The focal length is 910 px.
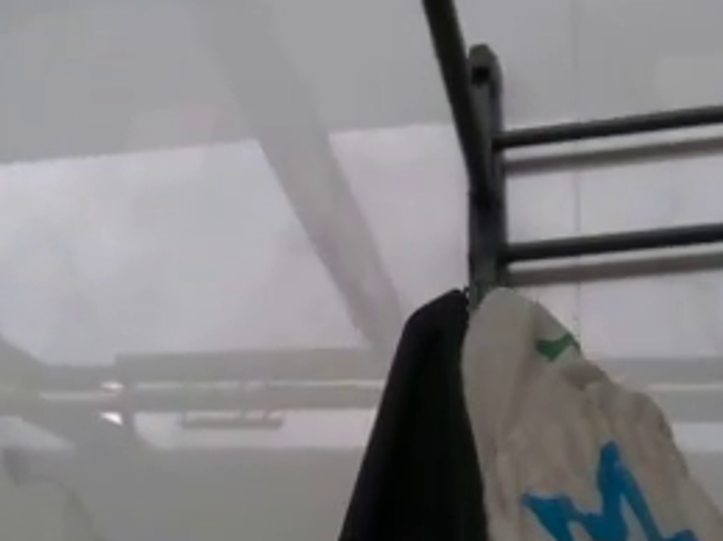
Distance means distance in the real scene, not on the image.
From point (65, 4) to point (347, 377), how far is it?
2.368 ft

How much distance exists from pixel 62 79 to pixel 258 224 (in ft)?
1.26

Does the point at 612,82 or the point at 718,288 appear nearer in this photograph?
the point at 718,288

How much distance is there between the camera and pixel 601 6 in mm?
1056

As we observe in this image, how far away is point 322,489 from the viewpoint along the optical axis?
829mm

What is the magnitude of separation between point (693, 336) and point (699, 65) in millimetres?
328

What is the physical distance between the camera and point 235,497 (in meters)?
0.85

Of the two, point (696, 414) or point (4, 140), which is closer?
point (696, 414)

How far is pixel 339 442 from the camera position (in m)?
0.85

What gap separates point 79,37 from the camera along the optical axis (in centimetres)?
123.2

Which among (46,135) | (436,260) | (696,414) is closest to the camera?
(696,414)

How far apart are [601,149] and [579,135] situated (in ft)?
0.10

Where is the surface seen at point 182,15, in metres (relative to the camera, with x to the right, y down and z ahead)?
(-0.232, -0.329, 1.209)

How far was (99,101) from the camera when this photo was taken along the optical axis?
1161 millimetres

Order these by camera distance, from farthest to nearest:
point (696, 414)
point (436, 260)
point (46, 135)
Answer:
point (46, 135), point (436, 260), point (696, 414)

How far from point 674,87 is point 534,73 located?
0.15 meters

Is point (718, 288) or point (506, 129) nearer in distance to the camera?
point (718, 288)

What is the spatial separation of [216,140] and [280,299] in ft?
0.79

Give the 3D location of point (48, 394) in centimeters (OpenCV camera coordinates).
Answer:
(-32.8, 13.1, 95.5)

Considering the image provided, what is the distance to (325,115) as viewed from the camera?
1.07 m

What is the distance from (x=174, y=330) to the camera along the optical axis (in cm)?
95.9

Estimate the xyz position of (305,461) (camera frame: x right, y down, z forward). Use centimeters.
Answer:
(-5.3, 18.0, 84.8)

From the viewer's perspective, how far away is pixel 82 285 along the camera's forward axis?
1.02 metres
